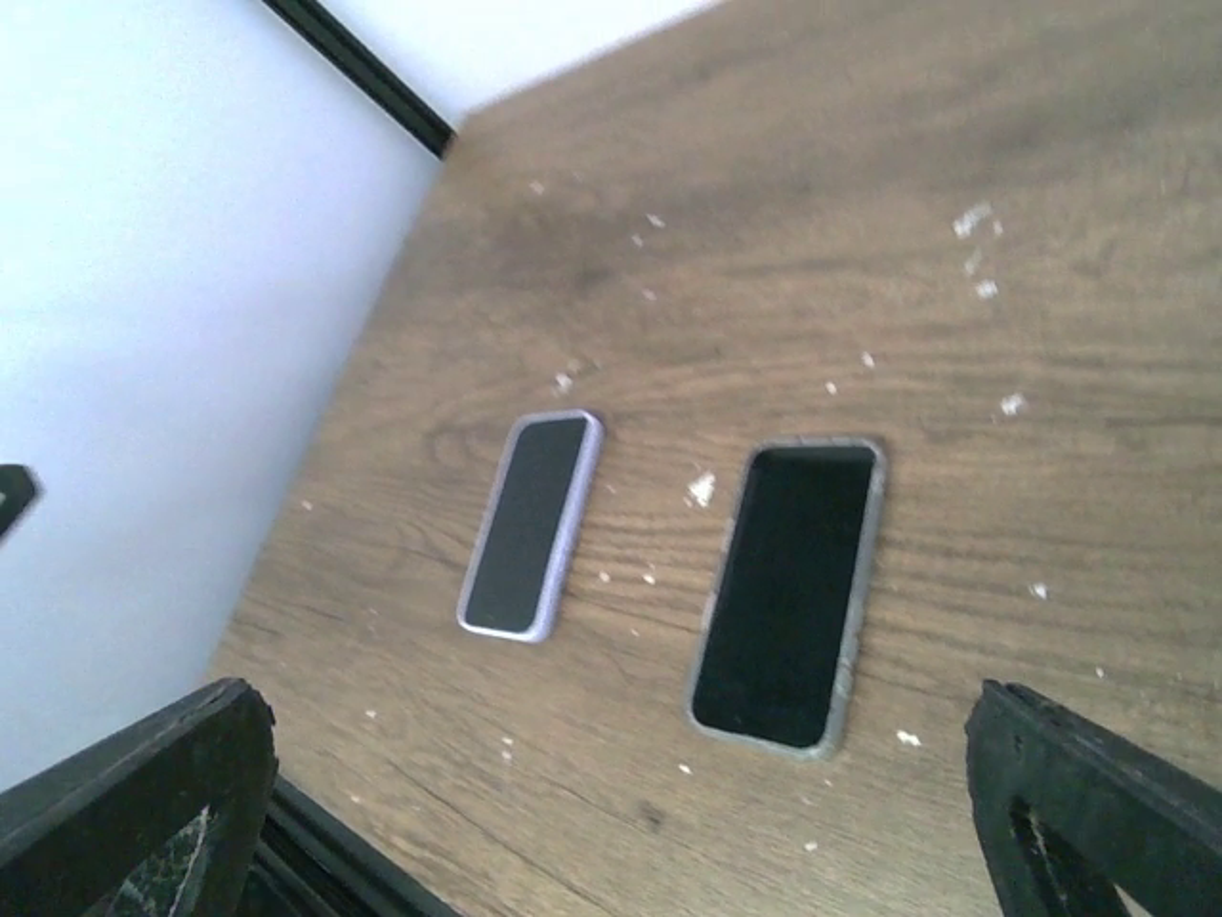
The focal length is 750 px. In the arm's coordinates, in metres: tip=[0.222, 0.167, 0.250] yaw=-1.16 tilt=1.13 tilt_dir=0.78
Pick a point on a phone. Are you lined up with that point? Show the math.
Phone: pixel (783, 619)
Going straight down, the gripper lands at: (1042, 859)
Offset right in the picture ≈ -0.081 m
Offset up in the picture ≈ 0.102 m
Picture right, in the arm's axes = (cos(yaw), sin(yaw)) = (cos(-1.16), sin(-1.16)) = (0.399, -0.917)
Picture up, in the arm's axes = (-sin(yaw), cos(yaw)) = (0.917, 0.399)
Move = offset right * picture right + offset up * picture up = -0.081 * (0.399, -0.917) + 0.102 * (0.917, 0.399) = (0.061, 0.115) m
Target = tip + move = (0.222, 0.167) + (0.061, 0.115) = (0.283, 0.282) m
Distance to move = sqrt(0.061^2 + 0.115^2) = 0.130 m
Lined up (within 0.02 m)? 0.130 >= 0.02, so no
